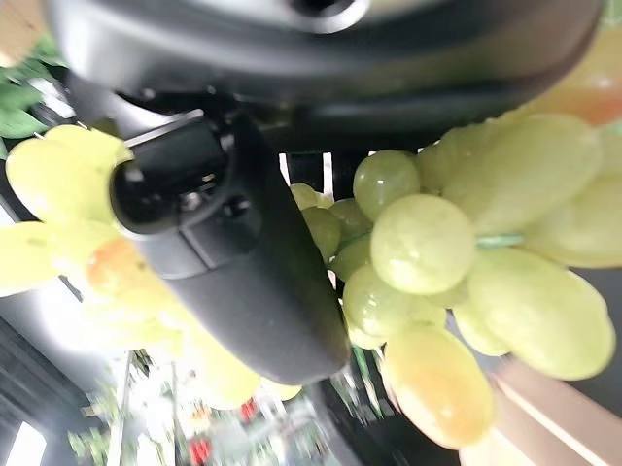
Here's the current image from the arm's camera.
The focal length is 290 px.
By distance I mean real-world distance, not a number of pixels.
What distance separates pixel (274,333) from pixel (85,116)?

It comes to 8.3 cm.

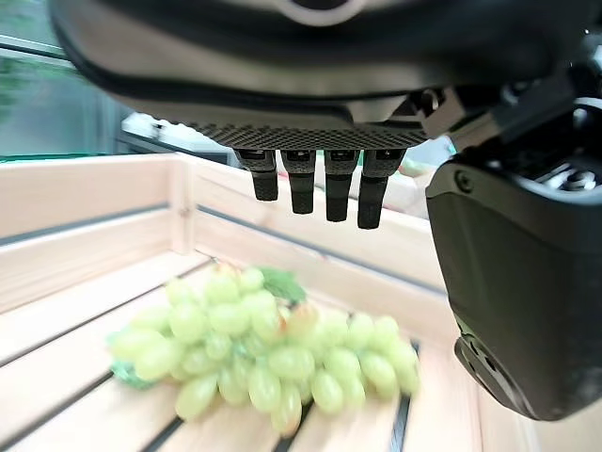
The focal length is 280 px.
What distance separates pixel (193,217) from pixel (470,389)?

It comes to 36.8 cm.

